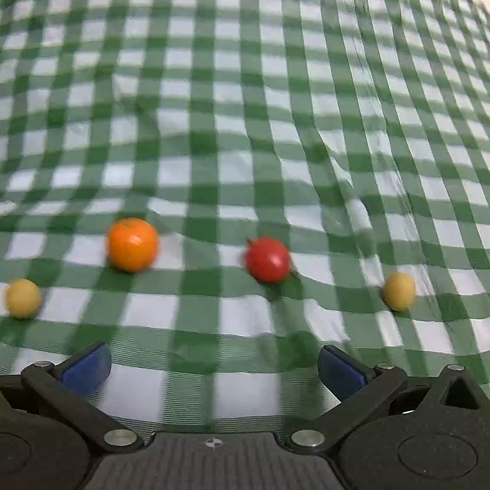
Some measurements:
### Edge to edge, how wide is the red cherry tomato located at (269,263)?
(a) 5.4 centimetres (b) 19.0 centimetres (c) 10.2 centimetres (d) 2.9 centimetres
d

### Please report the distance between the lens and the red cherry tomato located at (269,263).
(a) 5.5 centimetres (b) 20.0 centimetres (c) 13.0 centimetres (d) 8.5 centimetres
b

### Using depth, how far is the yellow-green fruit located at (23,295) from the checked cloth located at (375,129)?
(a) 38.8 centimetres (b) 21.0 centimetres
a

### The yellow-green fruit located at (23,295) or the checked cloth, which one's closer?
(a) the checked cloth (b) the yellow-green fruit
b

